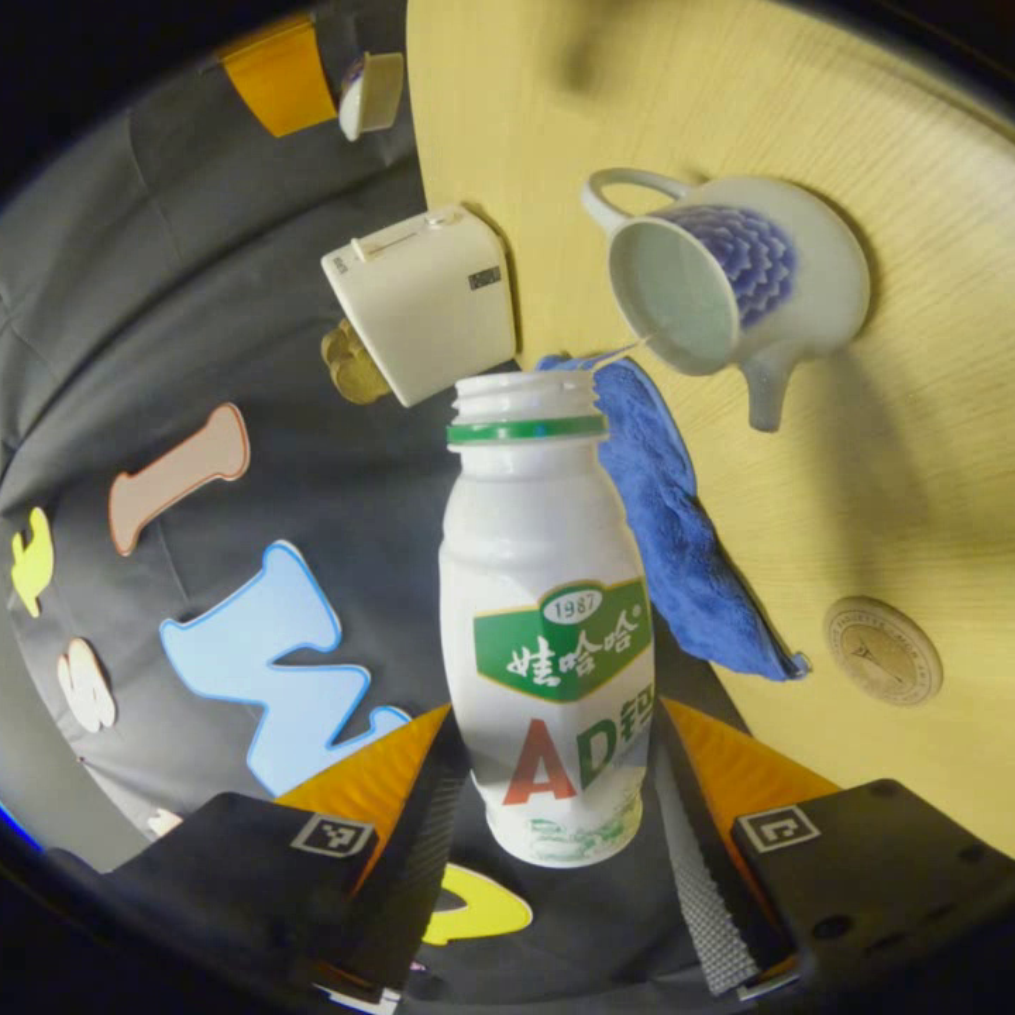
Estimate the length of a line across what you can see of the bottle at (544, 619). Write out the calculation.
Actual size ≈ 4.8 cm
Endpoints: (440, 623), (650, 615)
Size in the image = sqrt((650 - 440)^2 + (623 - 615)^2) = 210 px
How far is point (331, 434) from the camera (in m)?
0.49
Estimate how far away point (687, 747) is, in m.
0.10
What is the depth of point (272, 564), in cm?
45.2
